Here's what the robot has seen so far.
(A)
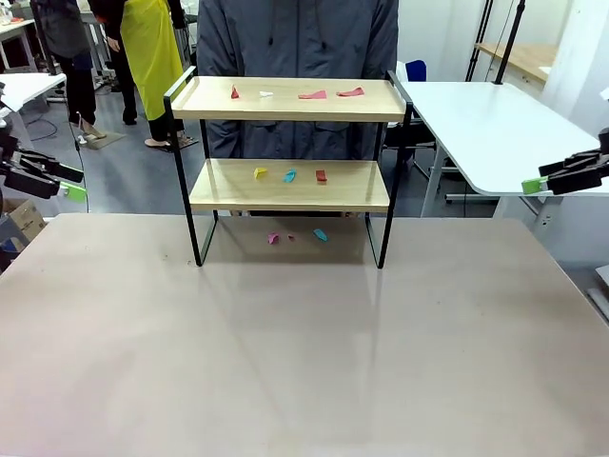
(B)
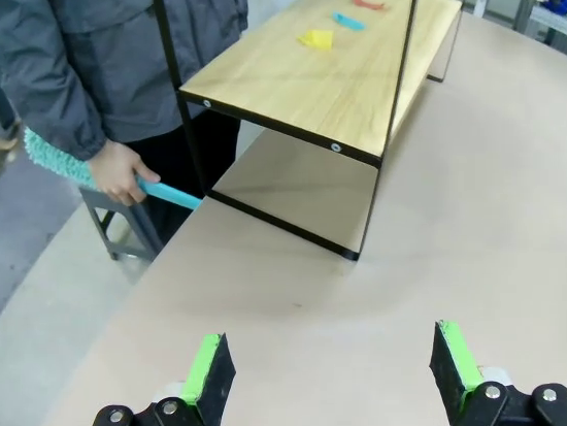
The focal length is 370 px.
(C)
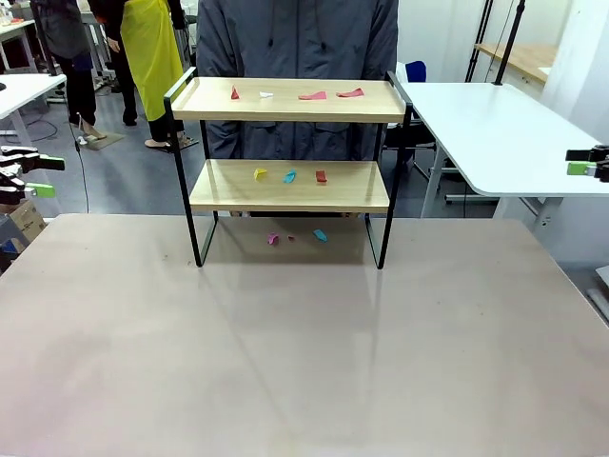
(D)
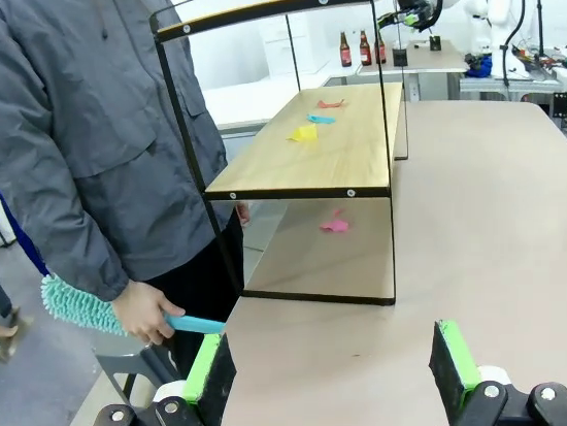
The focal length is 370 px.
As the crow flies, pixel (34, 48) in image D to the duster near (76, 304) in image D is 457 mm.
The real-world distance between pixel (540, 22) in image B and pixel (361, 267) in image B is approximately 1767 mm.
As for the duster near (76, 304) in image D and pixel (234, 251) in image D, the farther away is pixel (234, 251) in image D.
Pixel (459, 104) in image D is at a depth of 961 mm.
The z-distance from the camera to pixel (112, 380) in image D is 1103 mm.
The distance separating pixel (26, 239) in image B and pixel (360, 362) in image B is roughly 1673 mm.
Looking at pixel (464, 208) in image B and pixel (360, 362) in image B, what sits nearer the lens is pixel (360, 362) in image B.
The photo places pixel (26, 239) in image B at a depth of 1439 mm.
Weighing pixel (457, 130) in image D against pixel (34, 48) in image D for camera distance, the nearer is pixel (34, 48) in image D.
